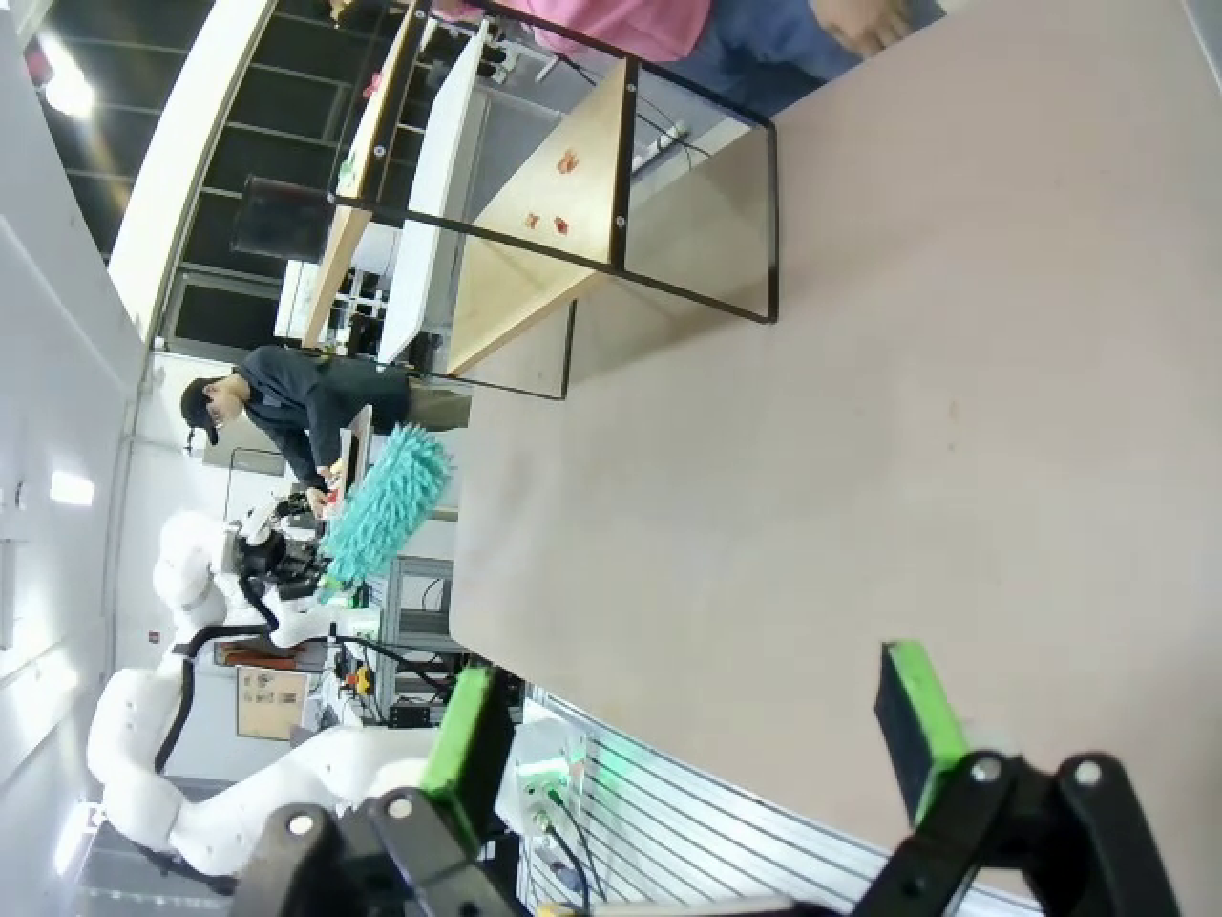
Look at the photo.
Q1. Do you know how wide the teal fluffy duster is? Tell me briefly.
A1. To fit around the teal fluffy duster, the fingers should spread 0.100 meters.

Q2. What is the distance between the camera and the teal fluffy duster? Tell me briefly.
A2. Measured from the camera, the teal fluffy duster is 0.901 meters away.

